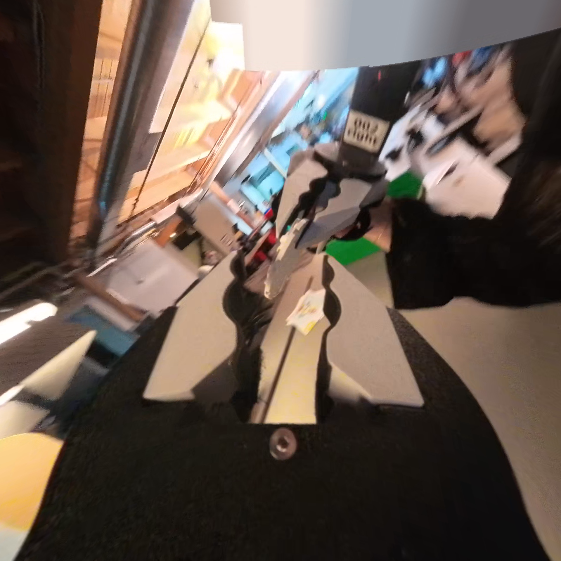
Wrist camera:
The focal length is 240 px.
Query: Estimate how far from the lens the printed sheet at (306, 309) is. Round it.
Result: Estimated at 75 cm.
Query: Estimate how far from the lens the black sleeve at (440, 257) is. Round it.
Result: Estimated at 28 cm.
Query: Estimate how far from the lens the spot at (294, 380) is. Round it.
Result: Estimated at 55 cm.
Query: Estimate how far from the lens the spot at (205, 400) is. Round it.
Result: Estimated at 6 cm.
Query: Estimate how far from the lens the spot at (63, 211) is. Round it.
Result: Estimated at 320 cm.
